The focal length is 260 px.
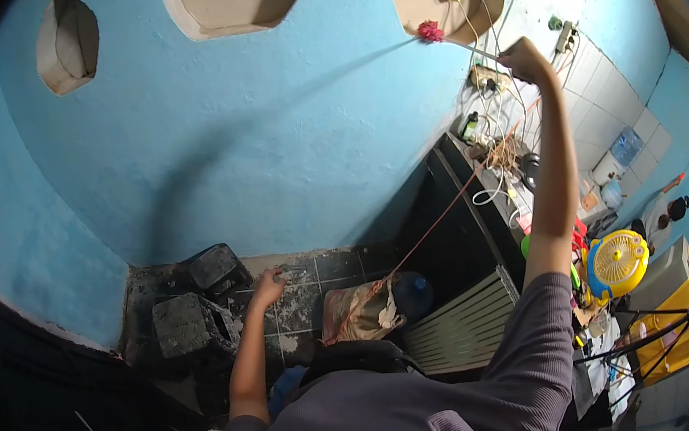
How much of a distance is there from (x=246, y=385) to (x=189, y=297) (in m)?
0.785

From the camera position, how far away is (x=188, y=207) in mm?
1099

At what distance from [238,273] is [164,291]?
55.7 cm

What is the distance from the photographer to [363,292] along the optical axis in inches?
49.54

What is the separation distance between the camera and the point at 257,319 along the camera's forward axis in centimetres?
48.6

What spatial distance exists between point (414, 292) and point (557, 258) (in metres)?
0.996

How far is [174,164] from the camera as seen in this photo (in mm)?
869

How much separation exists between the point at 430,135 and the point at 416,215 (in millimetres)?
499

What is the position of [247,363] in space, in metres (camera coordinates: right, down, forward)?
(-0.188, 0.285, 0.416)

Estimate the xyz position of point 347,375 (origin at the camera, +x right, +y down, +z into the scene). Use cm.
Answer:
(0.4, 26.3, 36.9)

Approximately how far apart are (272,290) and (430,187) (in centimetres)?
92.8

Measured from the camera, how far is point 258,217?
4.215ft

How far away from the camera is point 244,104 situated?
76.5cm

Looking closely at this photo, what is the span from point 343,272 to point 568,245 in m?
1.454

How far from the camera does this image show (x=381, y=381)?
0.310 meters

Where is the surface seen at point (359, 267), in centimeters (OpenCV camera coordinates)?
(9.7, 33.7, 166.3)

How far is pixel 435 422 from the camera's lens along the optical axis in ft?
0.536

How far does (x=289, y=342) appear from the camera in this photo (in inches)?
52.77
